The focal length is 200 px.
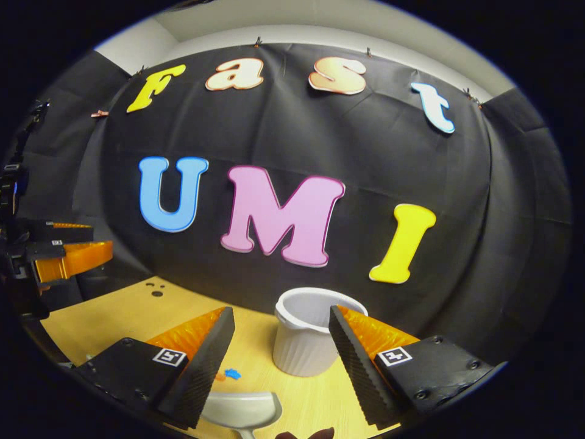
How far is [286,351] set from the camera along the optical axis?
0.36 metres

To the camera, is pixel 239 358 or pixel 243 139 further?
pixel 243 139

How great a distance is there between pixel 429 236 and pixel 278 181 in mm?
524

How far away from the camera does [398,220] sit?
53.1cm

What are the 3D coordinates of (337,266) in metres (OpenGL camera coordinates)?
(0.142, -0.168, -0.587)

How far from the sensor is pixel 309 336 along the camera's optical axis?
0.33 metres

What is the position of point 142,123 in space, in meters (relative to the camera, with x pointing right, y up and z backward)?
(-0.629, 0.475, -0.545)

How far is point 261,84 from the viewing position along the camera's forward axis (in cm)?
51.8

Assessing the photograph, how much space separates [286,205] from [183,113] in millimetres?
577

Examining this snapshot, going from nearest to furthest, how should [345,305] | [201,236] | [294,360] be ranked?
[294,360] → [345,305] → [201,236]

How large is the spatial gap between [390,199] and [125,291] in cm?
109.1

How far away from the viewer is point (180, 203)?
601 mm

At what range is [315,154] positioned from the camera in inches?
21.27

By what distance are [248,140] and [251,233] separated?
334mm

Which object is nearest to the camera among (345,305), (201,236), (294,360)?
(294,360)

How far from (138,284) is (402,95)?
1.42 metres

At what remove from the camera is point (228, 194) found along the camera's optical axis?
0.59m

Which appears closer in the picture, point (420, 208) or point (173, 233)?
point (420, 208)

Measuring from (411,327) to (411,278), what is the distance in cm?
29.3

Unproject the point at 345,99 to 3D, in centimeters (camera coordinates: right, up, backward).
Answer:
(17.7, 44.2, -50.4)

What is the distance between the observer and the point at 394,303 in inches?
22.86

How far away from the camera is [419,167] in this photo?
19.95 inches
